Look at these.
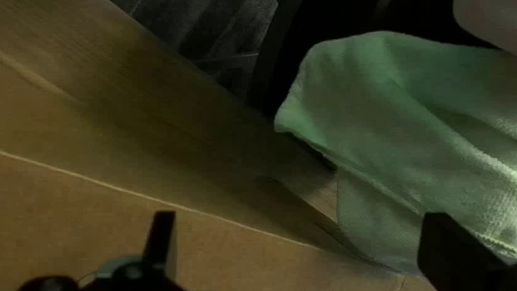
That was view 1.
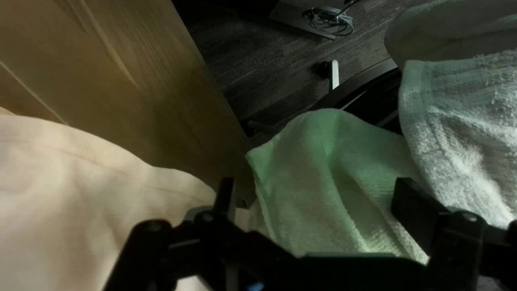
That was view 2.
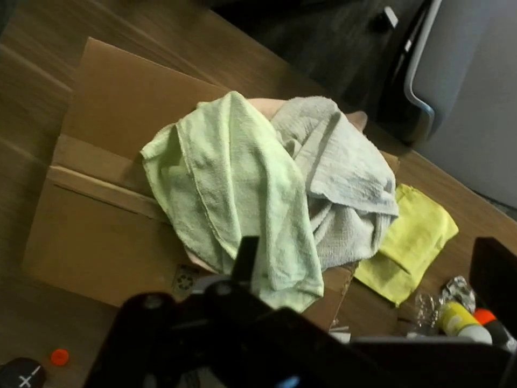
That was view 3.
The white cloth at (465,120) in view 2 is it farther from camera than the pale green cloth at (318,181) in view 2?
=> no
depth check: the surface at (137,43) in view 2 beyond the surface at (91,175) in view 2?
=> yes
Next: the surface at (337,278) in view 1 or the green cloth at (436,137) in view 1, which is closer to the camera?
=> Closer: the green cloth at (436,137) in view 1
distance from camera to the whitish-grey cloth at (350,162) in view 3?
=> Looks like 482 mm.
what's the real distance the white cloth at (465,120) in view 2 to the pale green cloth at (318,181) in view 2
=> approx 90 mm
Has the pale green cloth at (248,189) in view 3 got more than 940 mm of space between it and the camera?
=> no
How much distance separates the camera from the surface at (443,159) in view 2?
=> Roughly 165 mm.
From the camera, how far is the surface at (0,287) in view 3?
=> Approximately 897 mm.
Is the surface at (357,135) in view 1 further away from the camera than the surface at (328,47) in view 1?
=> no
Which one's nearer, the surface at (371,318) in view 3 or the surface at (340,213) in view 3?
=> The surface at (340,213) in view 3, by the look of it.
